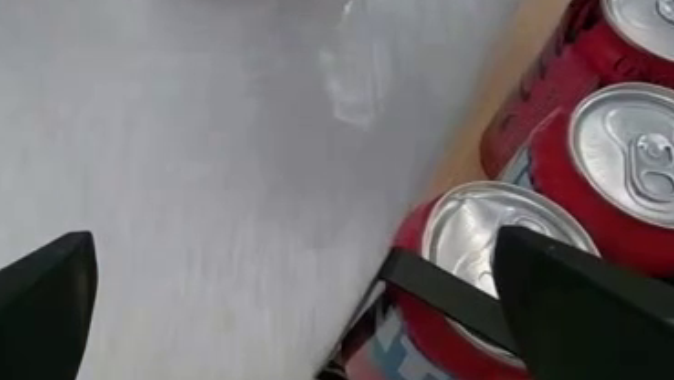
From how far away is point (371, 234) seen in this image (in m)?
0.355

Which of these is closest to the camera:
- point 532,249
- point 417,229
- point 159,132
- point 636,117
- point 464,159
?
point 532,249

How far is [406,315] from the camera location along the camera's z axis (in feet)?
0.592

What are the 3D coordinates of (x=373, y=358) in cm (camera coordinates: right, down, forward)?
(1.2, 6.1, 22.1)

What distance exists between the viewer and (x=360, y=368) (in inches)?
9.46

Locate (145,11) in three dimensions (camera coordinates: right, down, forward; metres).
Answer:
(-0.140, -0.130, 0.409)

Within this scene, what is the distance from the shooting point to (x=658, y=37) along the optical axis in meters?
0.226

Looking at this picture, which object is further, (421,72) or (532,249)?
(421,72)

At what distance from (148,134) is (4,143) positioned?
9.3cm

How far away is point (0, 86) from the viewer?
36.5 cm

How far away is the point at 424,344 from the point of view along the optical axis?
7.02 inches

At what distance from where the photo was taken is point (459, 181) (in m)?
0.323

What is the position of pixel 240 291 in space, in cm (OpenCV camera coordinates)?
(-5.5, 5.7, 32.8)

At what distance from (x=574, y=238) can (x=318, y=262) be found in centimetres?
17.9

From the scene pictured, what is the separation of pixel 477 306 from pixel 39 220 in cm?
27.2

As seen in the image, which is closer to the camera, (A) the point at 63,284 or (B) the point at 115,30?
(A) the point at 63,284

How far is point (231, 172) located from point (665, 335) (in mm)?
300

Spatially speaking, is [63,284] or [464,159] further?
[464,159]

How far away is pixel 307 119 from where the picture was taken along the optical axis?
15.18 inches

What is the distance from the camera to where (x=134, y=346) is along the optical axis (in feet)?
1.002

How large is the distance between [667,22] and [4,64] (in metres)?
0.376

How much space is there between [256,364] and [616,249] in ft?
0.612

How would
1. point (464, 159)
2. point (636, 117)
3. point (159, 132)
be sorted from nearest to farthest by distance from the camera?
1. point (636, 117)
2. point (464, 159)
3. point (159, 132)
